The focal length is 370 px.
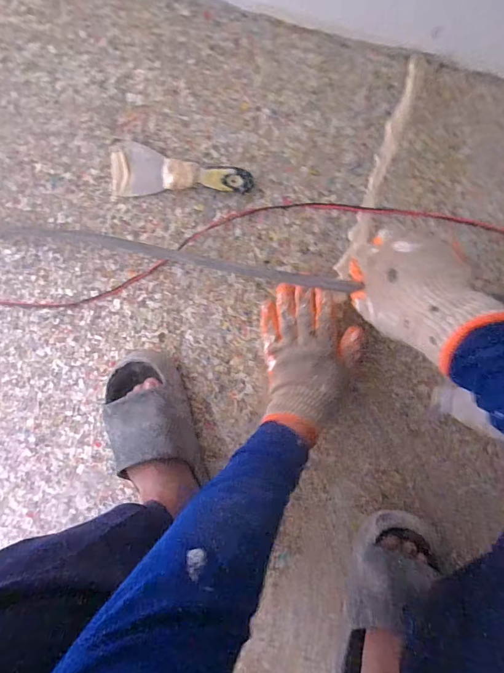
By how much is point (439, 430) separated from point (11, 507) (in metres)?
0.656

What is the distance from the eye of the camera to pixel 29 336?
1.831ft

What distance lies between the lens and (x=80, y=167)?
1.718ft

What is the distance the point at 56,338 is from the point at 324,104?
49.0cm

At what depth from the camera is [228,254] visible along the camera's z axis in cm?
50.9

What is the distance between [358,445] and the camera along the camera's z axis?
51.6cm

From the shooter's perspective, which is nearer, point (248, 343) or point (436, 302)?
point (436, 302)

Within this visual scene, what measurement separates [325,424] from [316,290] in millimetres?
190

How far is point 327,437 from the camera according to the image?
51.9 centimetres

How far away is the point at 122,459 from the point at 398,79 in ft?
1.928

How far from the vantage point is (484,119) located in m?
0.446

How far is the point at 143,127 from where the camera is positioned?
0.504 meters

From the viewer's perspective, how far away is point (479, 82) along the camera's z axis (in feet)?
1.453

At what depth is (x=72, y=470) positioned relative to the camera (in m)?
0.575

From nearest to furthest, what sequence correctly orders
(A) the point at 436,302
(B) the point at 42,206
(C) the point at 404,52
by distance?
(A) the point at 436,302
(C) the point at 404,52
(B) the point at 42,206

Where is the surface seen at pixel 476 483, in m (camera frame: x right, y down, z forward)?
(0.292, 0.192, 0.488)

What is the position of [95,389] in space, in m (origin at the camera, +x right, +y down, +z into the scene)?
(-0.233, 0.078, 0.557)

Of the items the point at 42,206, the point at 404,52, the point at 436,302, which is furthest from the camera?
the point at 42,206

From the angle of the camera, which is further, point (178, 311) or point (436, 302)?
point (178, 311)

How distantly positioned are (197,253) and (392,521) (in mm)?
433

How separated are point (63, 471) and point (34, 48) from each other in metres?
0.605

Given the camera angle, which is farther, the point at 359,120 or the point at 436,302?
the point at 359,120

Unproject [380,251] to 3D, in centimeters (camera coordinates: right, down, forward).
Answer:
(11.5, -7.6, 33.6)
